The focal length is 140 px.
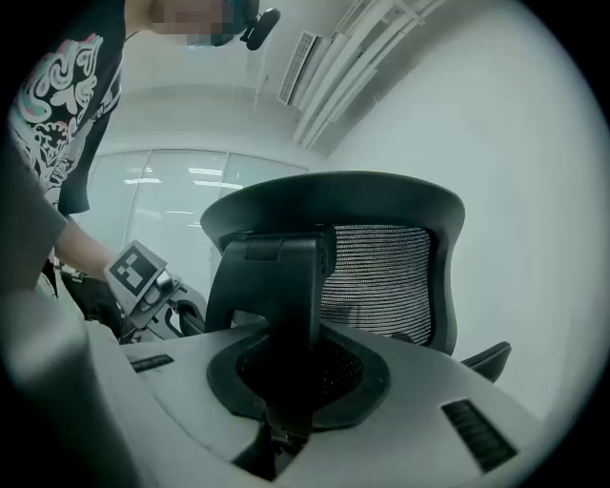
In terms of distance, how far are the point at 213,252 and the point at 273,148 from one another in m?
1.488

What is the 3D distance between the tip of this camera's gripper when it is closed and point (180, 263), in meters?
1.691

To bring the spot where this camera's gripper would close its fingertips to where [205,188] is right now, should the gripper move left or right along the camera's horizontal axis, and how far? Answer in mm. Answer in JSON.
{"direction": "left", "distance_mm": 1108}

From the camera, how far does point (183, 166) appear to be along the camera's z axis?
1.268 metres

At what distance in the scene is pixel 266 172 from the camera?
5.371 ft

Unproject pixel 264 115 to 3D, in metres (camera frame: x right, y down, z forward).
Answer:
(-0.598, -1.856, 1.654)

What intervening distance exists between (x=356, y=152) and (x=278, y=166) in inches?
37.84

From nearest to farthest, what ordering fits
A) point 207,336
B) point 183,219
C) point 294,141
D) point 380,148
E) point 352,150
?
point 207,336
point 380,148
point 183,219
point 352,150
point 294,141

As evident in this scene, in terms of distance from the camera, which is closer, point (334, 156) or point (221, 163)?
point (221, 163)

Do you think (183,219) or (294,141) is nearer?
(183,219)

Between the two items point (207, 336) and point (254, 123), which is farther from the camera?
point (254, 123)

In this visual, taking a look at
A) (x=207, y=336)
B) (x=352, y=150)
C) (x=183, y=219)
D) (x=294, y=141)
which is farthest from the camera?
(x=294, y=141)

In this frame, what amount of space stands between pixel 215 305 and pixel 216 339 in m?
0.026

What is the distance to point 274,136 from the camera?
1698 mm

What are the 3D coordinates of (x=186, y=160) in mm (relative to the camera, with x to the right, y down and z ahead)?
(-1415, -980, 1280)

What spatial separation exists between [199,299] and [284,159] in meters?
1.944

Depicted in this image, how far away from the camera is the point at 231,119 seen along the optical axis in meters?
1.482

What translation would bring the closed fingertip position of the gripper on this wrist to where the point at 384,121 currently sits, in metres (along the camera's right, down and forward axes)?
(0.717, -1.147, 0.863)

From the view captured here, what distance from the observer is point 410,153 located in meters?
0.794

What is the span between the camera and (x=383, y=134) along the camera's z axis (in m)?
1.001

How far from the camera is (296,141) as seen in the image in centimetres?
175.9

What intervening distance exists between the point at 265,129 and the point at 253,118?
26.1cm

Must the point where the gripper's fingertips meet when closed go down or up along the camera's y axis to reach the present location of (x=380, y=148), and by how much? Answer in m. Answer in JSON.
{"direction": "up", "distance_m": 0.889}

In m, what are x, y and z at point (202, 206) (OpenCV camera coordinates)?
(-1.109, -0.396, 1.336)

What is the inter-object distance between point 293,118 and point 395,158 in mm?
1735

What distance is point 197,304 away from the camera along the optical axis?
19.5 cm

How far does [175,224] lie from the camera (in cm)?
121.4
